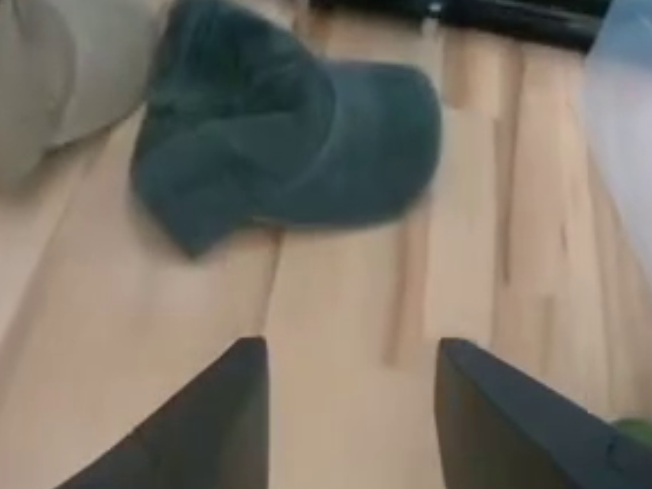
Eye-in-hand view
Point (359,42) sits 601 mm from the camera.
Point (356,382) is at a depth of 420 mm.
Point (637,40) lies at roughly 500 mm from the camera.
Measured from the camera, the closer of point (3,356) and point (262,200) is point (3,356).
Point (407,377) appears at a camera distance of 427 mm.
The distance between the lens and point (471,152) is 543 mm.
